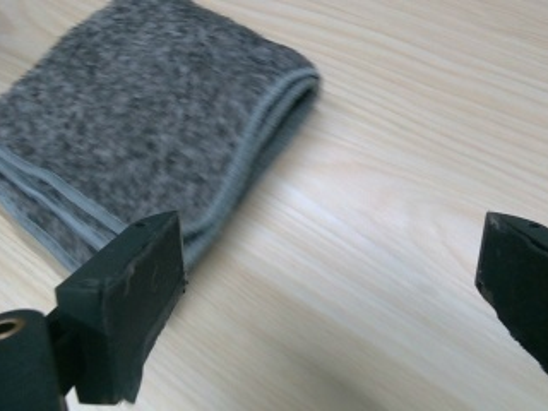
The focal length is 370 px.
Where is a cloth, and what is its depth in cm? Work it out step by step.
Position in the image: (132, 129)
Edges: (37, 239), (237, 25)
Apparent size = sqrt((237 - 37)**2 + (239 - 25)**2) = 293 px
Actual size ~ 14.6 cm
Distance from the camera = focal length * actual size / apparent size = 370 * 14.6 / 293 = 18.4 cm
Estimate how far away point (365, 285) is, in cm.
16.2
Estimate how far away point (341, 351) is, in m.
0.149
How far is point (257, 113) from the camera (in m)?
0.174
